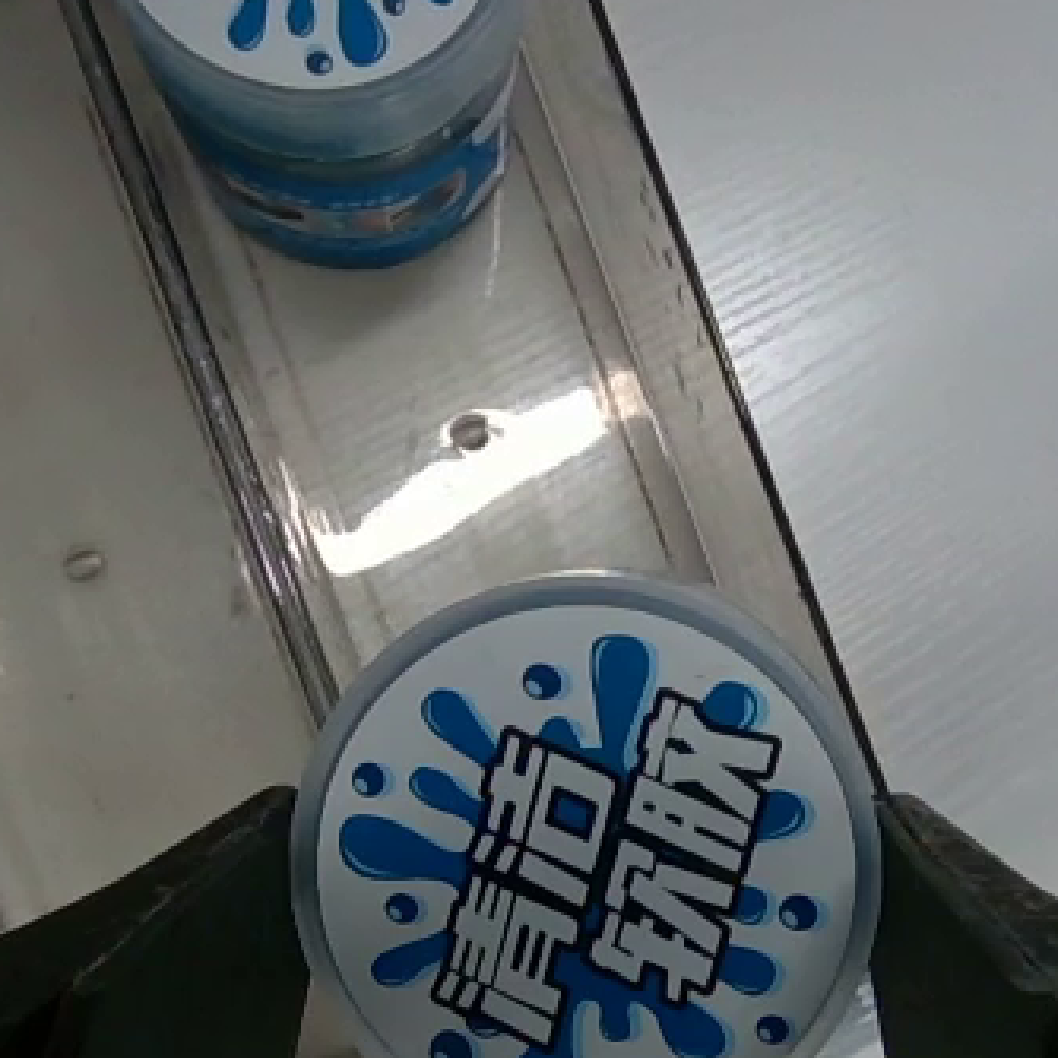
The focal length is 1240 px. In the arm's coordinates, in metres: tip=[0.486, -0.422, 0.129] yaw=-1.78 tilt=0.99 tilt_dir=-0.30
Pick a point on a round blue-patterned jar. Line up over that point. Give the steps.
Round blue-patterned jar: at (590, 863)
Where the gripper would land: (590, 815)
Gap right in the image: about -0.002 m
Gap up in the image: about -0.005 m
Image right, in the arm's axes = (cos(yaw), sin(yaw)) = (cos(-1.78), sin(-1.78)) = (-0.208, -0.978)
Image up, in the arm's axes = (-sin(yaw), cos(yaw)) = (0.978, -0.208)
Move = gap right * image right + gap up * image up = -0.002 * (-0.208, -0.978) + (-0.005) * (0.978, -0.208) = (-0.004, 0.003) m
Goal = tip + move = (0.486, -0.422) + (-0.004, 0.003) = (0.482, -0.419) m
Length of the move = sqrt((-0.004)^2 + 0.003^2) = 0.005 m
Lined up before moving (within 0.02 m)? 0.005 < 0.02, so yes
